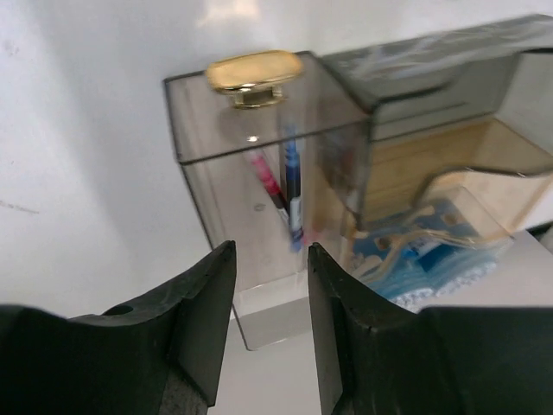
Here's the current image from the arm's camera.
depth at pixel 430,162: 23cm
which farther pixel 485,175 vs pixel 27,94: pixel 485,175
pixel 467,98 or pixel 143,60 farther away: pixel 467,98
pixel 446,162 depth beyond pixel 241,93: 9cm
